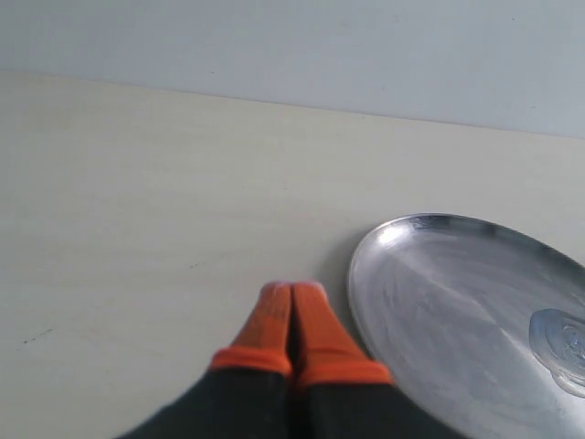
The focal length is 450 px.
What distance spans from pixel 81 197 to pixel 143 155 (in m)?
0.10

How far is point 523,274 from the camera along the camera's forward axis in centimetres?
42.4

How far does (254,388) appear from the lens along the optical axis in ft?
0.23

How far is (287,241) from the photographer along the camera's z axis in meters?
0.41

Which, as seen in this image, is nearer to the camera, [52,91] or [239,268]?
[239,268]

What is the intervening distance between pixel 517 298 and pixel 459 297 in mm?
56

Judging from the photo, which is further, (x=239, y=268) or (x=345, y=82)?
(x=345, y=82)

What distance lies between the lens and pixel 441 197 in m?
0.52

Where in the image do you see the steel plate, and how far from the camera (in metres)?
(457, 320), 0.366 metres

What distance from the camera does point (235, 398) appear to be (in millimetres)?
67

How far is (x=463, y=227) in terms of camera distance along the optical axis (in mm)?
458

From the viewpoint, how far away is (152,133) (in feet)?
1.78

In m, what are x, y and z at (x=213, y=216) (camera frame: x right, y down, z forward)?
(-0.074, 0.016, 0.429)

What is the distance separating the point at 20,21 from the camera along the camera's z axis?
0.58 m

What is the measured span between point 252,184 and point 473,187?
0.896 feet

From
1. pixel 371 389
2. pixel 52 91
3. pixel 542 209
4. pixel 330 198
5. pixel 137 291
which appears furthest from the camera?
pixel 52 91

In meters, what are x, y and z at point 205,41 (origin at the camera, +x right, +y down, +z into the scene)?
(-0.117, -0.214, 0.615)

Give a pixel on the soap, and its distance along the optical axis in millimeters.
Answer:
[562,347], 359 millimeters

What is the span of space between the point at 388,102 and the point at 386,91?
0.02 m
